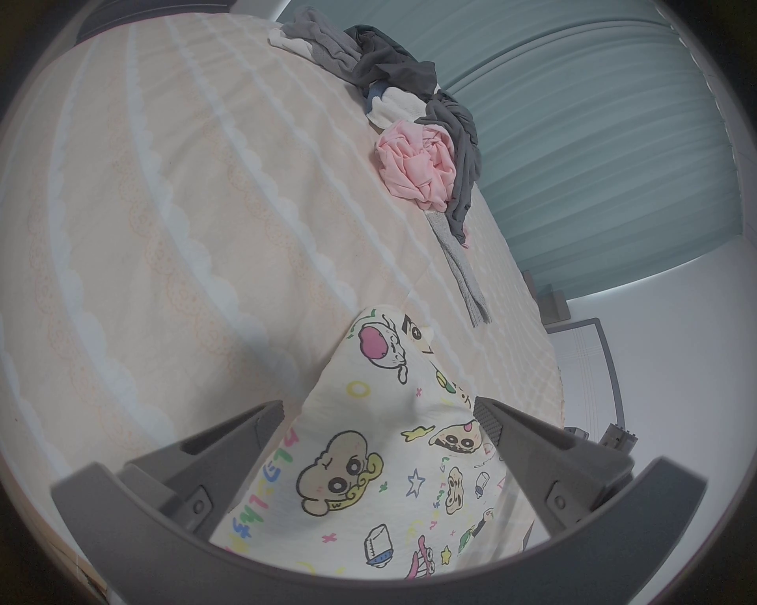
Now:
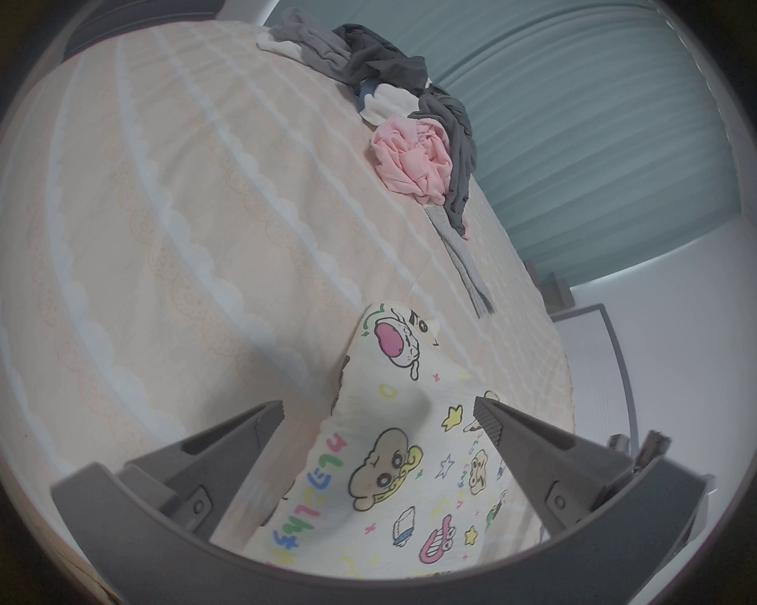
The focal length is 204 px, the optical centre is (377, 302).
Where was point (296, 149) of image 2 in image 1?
[300, 149]
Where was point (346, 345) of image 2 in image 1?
[334, 347]
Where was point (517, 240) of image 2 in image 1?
[517, 251]
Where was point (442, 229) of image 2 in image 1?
[443, 236]
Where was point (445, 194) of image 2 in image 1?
[447, 201]
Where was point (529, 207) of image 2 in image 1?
[530, 218]
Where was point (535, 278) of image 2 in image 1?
[532, 289]
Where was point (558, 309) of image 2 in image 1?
[553, 321]
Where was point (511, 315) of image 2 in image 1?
[506, 325]
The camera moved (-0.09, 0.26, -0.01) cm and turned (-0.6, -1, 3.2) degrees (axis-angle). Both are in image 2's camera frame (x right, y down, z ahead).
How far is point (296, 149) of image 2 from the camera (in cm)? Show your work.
Same point in image 1: (300, 149)
Lens distortion: too large to triangulate
Estimated depth ≈ 17.4 cm
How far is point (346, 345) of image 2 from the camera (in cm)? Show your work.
Same point in image 1: (334, 347)
Lens distortion: small
With the camera's turn undone = (334, 347) rotated by (0.6, 1, -3.2) degrees = (340, 347)
Disparity in x = 340 - 346 = -6 px, too small to triangulate
Estimated depth ≈ 15.4 cm
